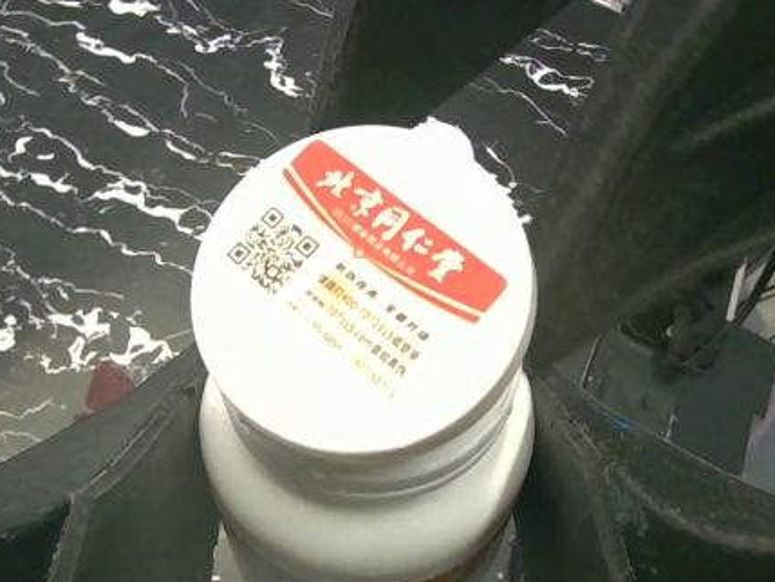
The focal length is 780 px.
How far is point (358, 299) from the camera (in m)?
0.088
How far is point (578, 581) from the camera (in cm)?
9.3
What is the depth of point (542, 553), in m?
0.112
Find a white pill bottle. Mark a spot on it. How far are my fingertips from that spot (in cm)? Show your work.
Where the fingertips would meet: pixel (367, 359), depth ≈ 14.9 cm
White pill bottle: pixel (364, 281), depth ≈ 8.8 cm
Forward = object depth - fingertip depth = 8.8 - 14.9 = -6.1 cm
Right of the fingertips ≈ 0.1 cm
Down from the fingertips ≈ -1.6 cm
Straight-line distance = sqrt(forward^2 + right^2 + down^2) = sqrt((-6.1)^2 + 0.1^2 + (-1.6)^2) = 6.3 cm
